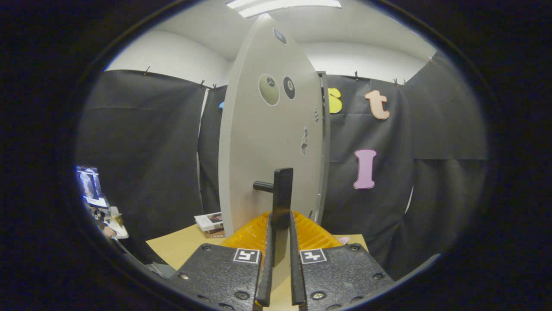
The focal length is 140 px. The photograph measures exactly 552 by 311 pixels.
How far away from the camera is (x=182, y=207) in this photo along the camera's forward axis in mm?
996

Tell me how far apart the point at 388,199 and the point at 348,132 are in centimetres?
70.3

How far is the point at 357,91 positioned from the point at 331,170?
2.675 feet

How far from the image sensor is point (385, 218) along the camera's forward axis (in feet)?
2.742

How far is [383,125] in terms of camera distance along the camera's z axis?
873 millimetres

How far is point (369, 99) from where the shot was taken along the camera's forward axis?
90.5cm

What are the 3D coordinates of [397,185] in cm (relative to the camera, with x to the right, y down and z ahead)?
(92.9, 22.6, 81.9)

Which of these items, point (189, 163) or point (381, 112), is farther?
point (189, 163)

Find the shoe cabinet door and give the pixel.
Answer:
(267, 142)

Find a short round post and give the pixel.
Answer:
(263,187)

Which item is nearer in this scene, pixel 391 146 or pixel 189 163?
pixel 391 146

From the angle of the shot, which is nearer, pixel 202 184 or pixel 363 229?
pixel 363 229

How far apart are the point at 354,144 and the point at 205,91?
5.135 ft

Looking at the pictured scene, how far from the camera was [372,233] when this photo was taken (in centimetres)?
87.1

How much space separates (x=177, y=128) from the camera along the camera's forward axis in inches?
38.67

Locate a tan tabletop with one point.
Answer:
(180, 246)

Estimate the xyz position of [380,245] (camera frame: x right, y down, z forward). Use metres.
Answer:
(0.927, 0.902, 0.814)

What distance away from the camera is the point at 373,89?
887 mm

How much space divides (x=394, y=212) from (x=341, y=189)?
0.566m

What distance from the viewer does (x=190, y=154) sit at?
3.648 feet
